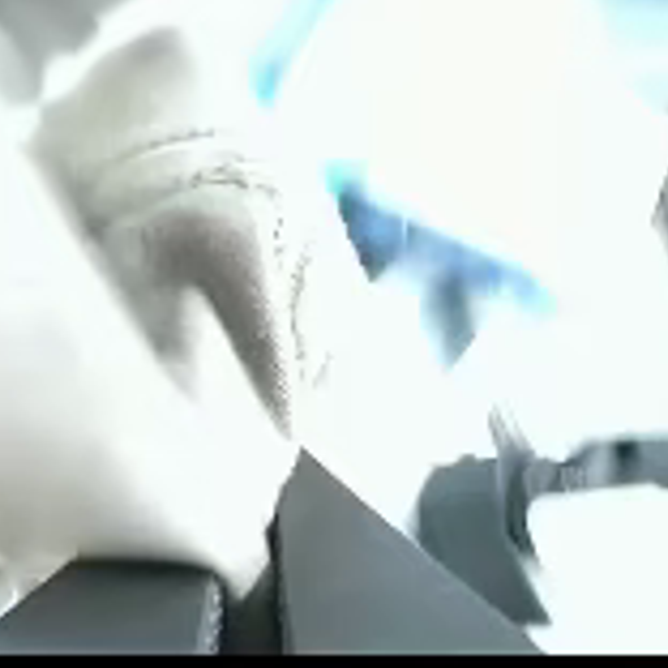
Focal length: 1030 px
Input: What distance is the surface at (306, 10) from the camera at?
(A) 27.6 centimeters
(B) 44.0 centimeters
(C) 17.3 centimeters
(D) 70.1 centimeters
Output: D
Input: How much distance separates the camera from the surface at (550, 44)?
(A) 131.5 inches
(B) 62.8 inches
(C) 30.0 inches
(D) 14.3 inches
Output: C
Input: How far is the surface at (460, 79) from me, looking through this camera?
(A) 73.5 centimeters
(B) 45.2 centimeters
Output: A
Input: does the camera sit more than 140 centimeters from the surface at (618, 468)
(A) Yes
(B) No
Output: B
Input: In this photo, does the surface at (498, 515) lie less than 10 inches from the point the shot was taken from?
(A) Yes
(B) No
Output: B
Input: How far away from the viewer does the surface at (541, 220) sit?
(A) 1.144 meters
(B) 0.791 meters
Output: B
